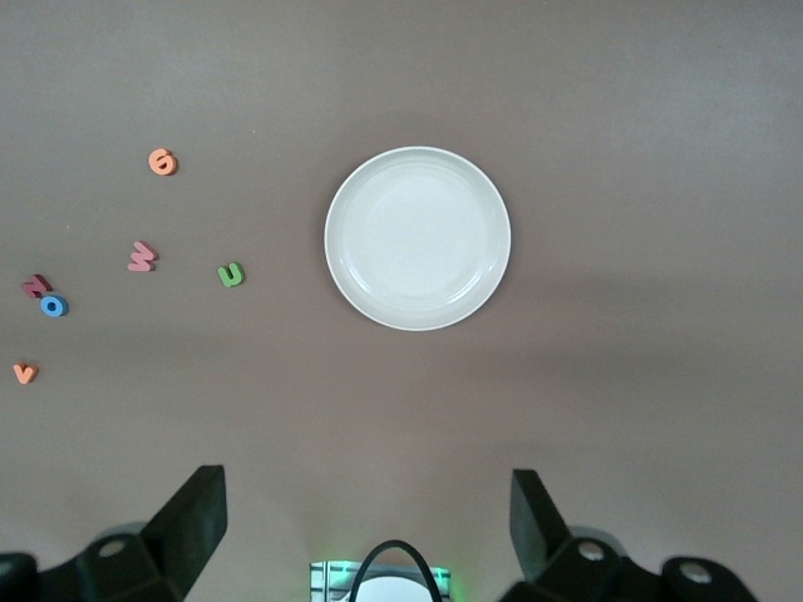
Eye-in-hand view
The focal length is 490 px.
how far r the fingers from the beige plate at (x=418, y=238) -> About 396 mm
